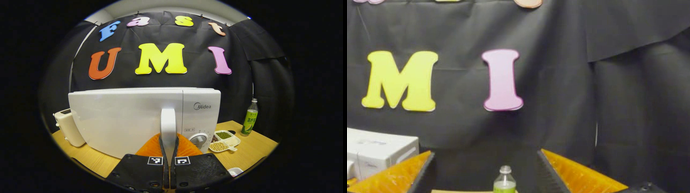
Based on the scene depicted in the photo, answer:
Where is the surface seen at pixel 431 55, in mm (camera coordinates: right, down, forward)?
(-364, -196, 773)

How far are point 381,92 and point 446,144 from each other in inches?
14.50

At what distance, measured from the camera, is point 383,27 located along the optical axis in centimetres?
71.7

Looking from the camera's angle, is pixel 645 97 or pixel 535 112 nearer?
pixel 645 97

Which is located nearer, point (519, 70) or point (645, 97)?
point (645, 97)

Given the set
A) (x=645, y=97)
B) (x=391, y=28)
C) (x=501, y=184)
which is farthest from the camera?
(x=391, y=28)

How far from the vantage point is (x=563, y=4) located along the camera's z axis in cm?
90.7

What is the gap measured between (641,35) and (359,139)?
102.1 cm

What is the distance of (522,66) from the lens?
82.2cm

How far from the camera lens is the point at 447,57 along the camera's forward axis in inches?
31.03

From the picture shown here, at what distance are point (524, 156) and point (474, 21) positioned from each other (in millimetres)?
700

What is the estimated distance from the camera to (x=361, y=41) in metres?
0.681

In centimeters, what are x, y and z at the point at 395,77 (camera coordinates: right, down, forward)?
(-50.8, -8.0, 72.2)

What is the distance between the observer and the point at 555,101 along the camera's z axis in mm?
841

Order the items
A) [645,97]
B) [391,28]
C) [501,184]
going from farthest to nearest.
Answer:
1. [391,28]
2. [645,97]
3. [501,184]

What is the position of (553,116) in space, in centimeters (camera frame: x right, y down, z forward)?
(14.8, 9.7, 83.6)

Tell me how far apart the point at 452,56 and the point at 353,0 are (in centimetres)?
66.3

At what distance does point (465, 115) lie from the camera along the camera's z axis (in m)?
0.766

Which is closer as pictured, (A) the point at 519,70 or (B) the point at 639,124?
(B) the point at 639,124

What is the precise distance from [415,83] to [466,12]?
0.431 meters

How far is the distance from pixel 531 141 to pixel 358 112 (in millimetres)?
754

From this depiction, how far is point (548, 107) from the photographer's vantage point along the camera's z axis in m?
0.840

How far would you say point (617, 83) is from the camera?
0.726 m
